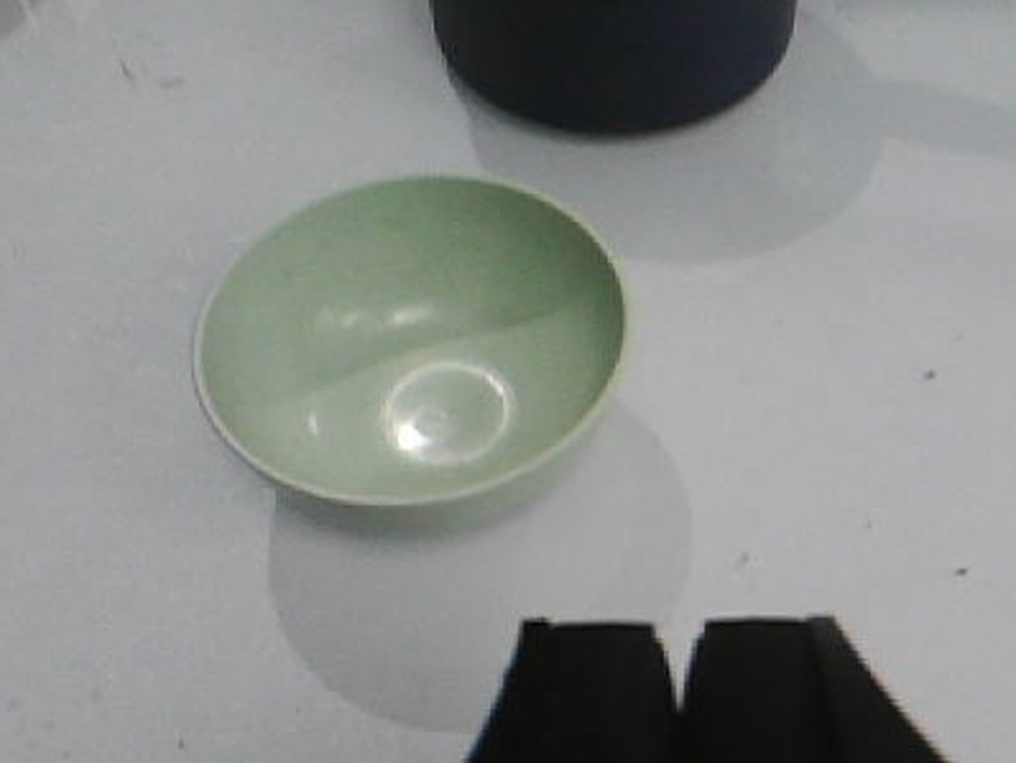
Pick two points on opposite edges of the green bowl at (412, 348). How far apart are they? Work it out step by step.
Real span ≈ 13.3 cm
Opposite edges: (206, 306), (614, 376)
Apparent span = √((614 - 206)² + (376 - 306)²) = 414 px
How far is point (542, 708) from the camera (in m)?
0.098
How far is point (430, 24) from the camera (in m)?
0.577
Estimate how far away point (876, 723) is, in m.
0.096
